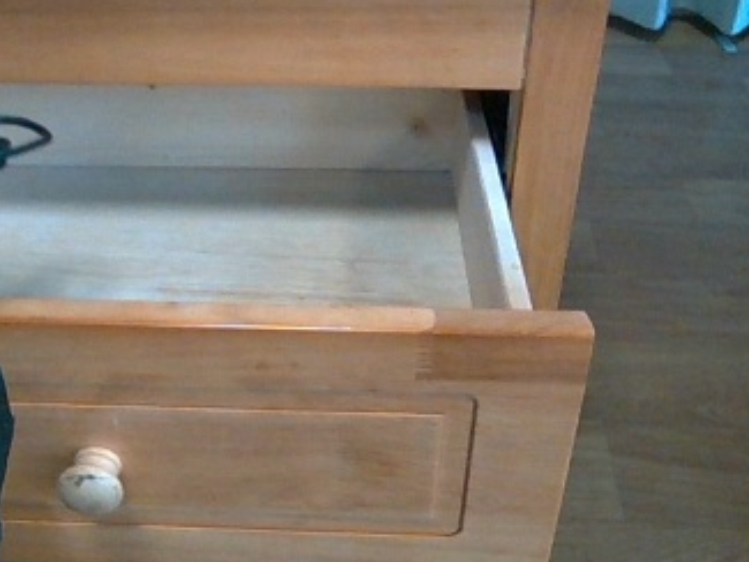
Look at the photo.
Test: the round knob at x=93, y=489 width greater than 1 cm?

Yes.

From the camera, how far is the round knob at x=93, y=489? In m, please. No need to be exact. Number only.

0.34

